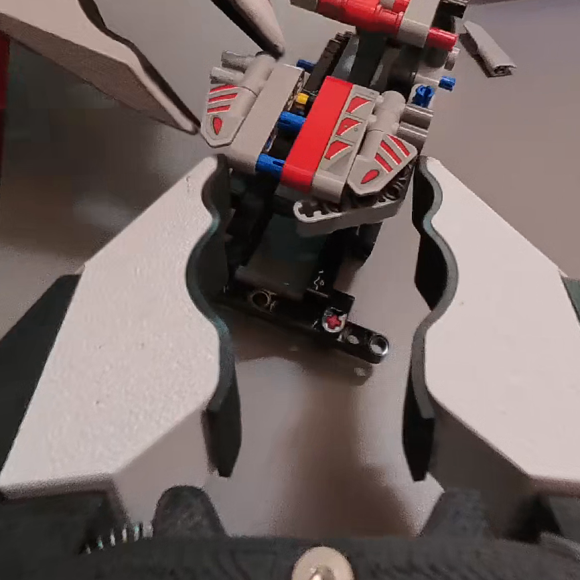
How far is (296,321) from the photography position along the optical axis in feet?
0.567

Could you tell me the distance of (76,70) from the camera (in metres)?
0.145

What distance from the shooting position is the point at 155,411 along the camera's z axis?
0.074 metres

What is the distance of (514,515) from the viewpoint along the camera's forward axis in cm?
6.9

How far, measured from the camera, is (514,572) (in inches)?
2.13

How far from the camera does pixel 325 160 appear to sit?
0.439ft

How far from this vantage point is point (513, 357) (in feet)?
0.254

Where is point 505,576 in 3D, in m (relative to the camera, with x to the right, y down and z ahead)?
(0.020, 0.026, 0.054)

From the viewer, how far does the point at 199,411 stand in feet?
0.241

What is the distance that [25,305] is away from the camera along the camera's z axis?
191 millimetres
